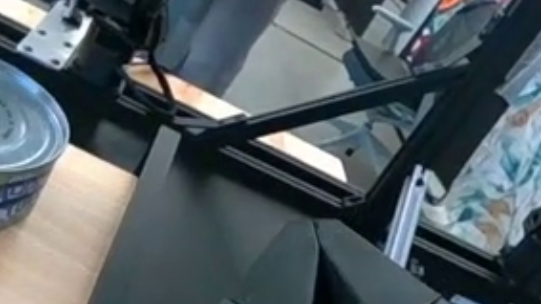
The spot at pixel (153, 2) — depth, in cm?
Its depth is about 61.7 centimeters.

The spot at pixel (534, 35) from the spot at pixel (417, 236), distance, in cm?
Around 28.5 centimeters, point to point.

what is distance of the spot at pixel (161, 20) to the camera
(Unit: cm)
It's 63.6 centimeters away.

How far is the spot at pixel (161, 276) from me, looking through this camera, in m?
Maybe 0.497 meters.

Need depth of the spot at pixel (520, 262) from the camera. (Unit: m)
The depth is 0.821 meters.

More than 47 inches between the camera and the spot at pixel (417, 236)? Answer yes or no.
No

